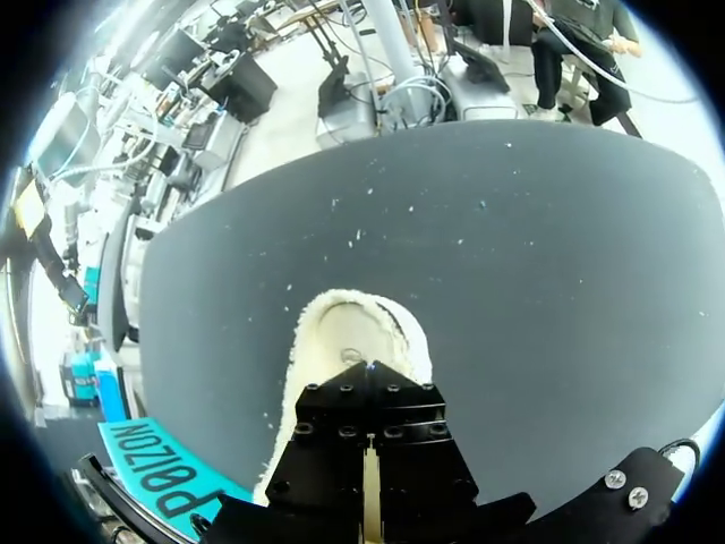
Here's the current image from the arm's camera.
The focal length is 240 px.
**Question:** Where along the depth axis is the point at (341, 262), counting from the camera?
(A) 7.2 inches
(B) 13.6 inches
**Answer:** (A)

**Question:** Where along the depth axis is the point at (342, 383), counting from the camera?
(A) 5.9 inches
(B) 10.2 inches
(C) 3.4 inches
(D) 2.0 inches
**Answer:** (C)

**Question:** Where along the depth axis is the point at (552, 161), counting from the camera?
(A) 5.3 inches
(B) 3.6 inches
**Answer:** (A)

**Question:** Where along the depth axis is the point at (235, 265), counting from the camera?
(A) 8.9 inches
(B) 16.9 inches
(C) 32.1 inches
**Answer:** (A)

**Question:** Where along the depth axis is the point at (386, 375), counting from the camera?
(A) 2.2 inches
(B) 3.7 inches
**Answer:** (B)

**Question:** Where along the depth axis is the point at (338, 188), counting from the camera?
(A) 12.2 inches
(B) 4.8 inches
(C) 19.4 inches
(D) 7.7 inches
**Answer:** (D)

